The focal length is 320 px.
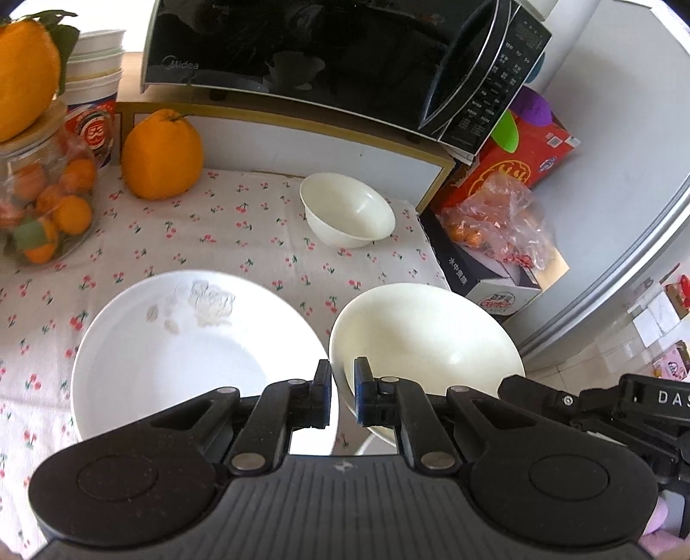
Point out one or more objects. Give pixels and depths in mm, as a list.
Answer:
- white plate (189, 349): 201 mm
- small bowl (347, 211): 380 mm
- counter (242, 224): 322 mm
- big cream bowl (424, 340): 197 mm

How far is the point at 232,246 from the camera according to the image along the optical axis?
0.976ft

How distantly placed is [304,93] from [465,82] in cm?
18.9

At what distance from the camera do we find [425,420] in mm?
76

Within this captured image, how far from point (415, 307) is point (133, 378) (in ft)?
0.629

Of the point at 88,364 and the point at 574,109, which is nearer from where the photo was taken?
the point at 88,364

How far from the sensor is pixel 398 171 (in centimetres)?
46.0

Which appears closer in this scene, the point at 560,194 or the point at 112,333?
the point at 112,333

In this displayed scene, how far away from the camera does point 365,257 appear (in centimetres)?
36.6

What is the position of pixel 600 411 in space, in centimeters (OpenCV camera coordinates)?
(10.7, 4.9, 9.4)

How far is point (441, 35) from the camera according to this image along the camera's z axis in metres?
0.259

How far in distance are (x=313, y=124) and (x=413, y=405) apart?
0.379 metres

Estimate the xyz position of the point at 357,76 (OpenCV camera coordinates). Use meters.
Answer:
(0.017, -0.234, 0.289)

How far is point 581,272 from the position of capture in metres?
0.581

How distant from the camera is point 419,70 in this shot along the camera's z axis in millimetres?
294

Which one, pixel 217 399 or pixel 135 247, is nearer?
pixel 217 399

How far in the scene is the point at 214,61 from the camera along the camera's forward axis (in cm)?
23.3

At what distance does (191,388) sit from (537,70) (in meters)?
0.537
